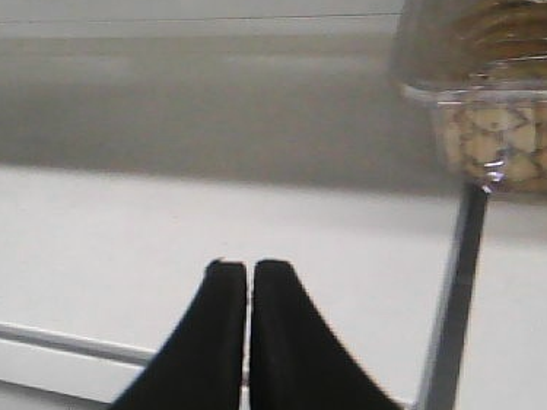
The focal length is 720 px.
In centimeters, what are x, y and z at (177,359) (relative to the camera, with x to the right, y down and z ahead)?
(-1.1, 1.8, 8.6)

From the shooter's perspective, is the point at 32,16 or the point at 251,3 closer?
the point at 251,3

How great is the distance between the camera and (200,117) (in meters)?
0.57

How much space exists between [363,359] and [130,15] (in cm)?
44.0

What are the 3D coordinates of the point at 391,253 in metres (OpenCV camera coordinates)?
(0.067, 0.027, 0.415)

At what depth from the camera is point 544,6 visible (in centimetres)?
40.1

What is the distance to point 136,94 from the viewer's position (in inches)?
24.52

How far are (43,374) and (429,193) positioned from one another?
25.2cm

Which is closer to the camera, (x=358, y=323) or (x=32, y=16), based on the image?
(x=358, y=323)

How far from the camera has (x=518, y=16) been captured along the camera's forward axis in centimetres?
40.2

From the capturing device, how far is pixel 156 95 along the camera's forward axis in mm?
613

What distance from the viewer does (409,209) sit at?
1.442 ft

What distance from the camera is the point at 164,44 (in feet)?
2.22

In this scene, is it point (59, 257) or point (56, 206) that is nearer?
point (59, 257)

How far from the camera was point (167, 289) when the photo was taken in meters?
0.43

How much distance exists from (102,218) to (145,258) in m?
0.06

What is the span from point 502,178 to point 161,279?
0.21m

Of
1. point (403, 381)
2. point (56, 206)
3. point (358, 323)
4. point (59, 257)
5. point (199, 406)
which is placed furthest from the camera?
point (56, 206)

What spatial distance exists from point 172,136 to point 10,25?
29.7 cm

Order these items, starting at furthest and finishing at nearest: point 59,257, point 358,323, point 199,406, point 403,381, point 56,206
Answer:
1. point 56,206
2. point 59,257
3. point 358,323
4. point 403,381
5. point 199,406

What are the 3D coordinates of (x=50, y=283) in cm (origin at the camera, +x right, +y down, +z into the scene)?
(-13.9, 4.9, 45.2)

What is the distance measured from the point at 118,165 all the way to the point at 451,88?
27.2cm

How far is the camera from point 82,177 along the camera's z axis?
0.54 meters
